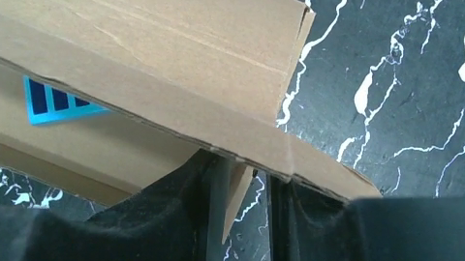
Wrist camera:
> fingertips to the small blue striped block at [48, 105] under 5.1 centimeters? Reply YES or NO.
NO
